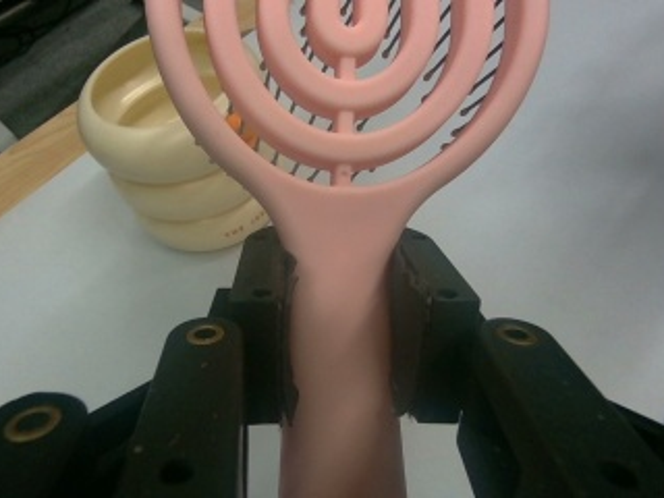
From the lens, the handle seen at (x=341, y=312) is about 0.08 meters away.
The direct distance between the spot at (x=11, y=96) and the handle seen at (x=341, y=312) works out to 1.79 meters.
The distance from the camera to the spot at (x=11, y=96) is 1.41 meters.
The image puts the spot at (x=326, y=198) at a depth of 0.08 meters.
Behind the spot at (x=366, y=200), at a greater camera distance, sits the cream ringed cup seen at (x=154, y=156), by 0.13 meters.
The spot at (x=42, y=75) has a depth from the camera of 1.46 meters.
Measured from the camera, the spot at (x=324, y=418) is 0.08 meters away.
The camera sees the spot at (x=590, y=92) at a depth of 0.33 meters.
